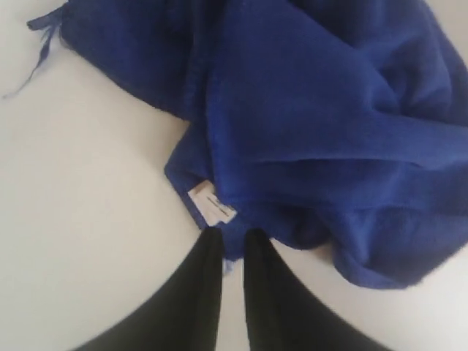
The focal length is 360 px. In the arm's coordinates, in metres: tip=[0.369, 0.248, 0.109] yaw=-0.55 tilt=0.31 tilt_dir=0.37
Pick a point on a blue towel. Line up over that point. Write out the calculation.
Blue towel: at (314, 110)
Spot straight below the gripper: (199, 196)
Error right in the picture ≈ 0.045 m
Error up in the picture ≈ 0.050 m
Picture right, in the arm's axes = (cos(yaw), sin(yaw)) = (cos(-0.55), sin(-0.55)) = (0.853, -0.523)
Picture up, in the arm's axes = (-sin(yaw), cos(yaw)) = (0.523, 0.853)
Move = error right * picture right + error up * picture up = 0.045 * (0.853, -0.523) + 0.050 * (0.523, 0.853) = (0.065, 0.019) m
Target = tip + move = (0.369, 0.248) + (0.065, 0.019) = (0.434, 0.267) m
Distance to move = sqrt(0.065^2 + 0.019^2) = 0.068 m
Lined up already (within 0.02 m)? 0.068 >= 0.02, so no
